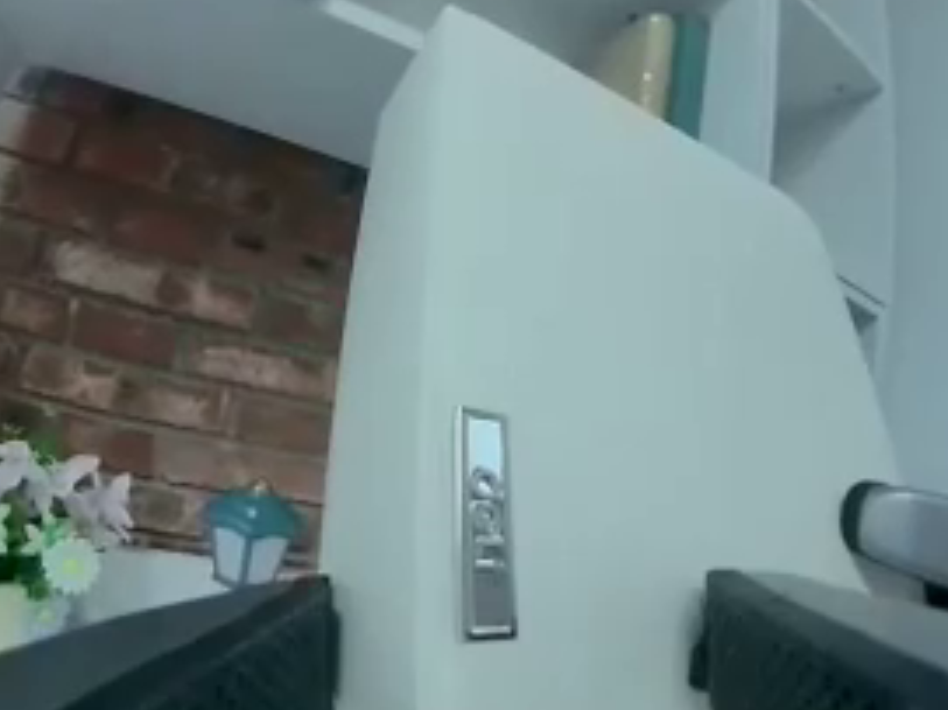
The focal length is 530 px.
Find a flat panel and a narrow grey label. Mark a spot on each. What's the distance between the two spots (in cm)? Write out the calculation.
Flat panel: pixel (582, 459), depth: about 9.7 cm
Narrow grey label: pixel (487, 526), depth: about 8.2 cm
Difference across the image: about 1.8 cm
Depth difference = 9.7 - 8.2 = 1.5 cm
Distance = sqrt(difference across the image^2 + depth difference^2) = sqrt(1.8^2 + 1.5^2) = 2.3 cm
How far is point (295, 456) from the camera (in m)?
0.569
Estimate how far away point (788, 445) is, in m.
0.124
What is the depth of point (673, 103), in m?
0.541
